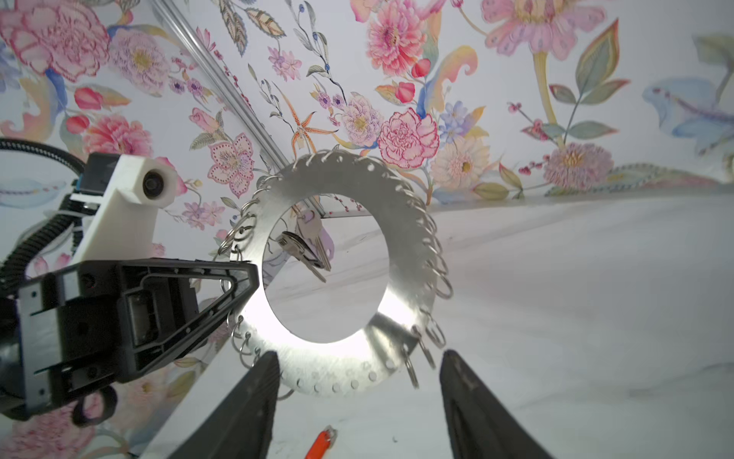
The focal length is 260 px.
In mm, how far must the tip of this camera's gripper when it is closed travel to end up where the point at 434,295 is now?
70

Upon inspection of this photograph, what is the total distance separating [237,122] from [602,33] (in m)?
0.815

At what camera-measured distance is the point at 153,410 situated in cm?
61.4

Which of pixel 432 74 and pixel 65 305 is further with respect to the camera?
pixel 432 74

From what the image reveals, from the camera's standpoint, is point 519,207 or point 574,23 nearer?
point 574,23

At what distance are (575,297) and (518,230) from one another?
0.140 m

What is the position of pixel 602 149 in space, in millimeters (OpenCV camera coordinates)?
(394, -101, 412)

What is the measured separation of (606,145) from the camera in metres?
0.405

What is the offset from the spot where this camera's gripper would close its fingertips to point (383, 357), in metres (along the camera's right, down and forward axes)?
(0.016, 0.025, 0.053)

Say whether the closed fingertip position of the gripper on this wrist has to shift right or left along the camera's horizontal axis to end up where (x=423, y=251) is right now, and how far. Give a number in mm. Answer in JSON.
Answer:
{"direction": "right", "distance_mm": 40}

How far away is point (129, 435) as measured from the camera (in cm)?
58.3

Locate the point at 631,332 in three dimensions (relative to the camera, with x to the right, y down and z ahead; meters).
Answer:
(0.301, 0.119, 0.282)

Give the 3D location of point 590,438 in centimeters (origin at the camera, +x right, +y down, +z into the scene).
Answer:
(22.2, 19.8, 24.5)

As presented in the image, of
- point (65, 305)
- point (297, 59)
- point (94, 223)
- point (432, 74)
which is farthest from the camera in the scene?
point (297, 59)

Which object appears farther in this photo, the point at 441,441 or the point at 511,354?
the point at 511,354

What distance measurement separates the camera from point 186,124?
68.3 centimetres

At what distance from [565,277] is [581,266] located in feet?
0.085

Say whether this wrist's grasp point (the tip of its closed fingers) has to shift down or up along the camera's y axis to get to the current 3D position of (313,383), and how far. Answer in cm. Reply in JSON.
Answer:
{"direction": "down", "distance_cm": 4.2}

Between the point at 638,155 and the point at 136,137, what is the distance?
0.985 meters

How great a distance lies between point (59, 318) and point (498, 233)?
53.3 cm

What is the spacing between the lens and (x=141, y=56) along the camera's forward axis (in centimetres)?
62.0

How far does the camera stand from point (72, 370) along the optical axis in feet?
0.443

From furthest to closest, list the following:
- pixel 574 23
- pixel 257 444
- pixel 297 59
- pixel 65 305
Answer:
pixel 297 59 → pixel 574 23 → pixel 65 305 → pixel 257 444

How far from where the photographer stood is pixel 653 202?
36.8cm

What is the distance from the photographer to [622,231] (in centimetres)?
36.1

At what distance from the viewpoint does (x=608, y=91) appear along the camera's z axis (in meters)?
0.366

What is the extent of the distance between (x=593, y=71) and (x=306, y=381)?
50.4 cm
